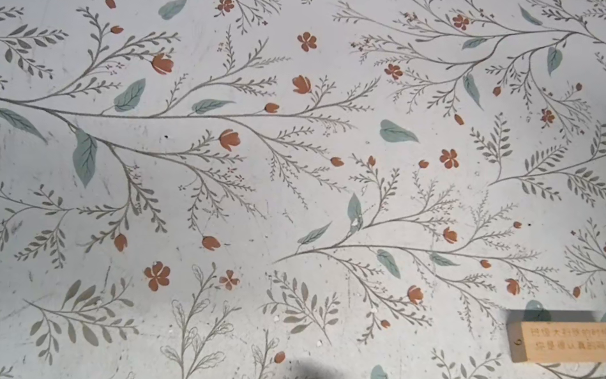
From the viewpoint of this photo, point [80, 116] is 29.1cm away.
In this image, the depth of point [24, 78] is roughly 29.2cm.
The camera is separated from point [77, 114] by 29.1cm.
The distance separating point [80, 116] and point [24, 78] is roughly 4.7cm.
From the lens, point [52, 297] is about 24.0cm away.
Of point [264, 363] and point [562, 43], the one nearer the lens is point [264, 363].
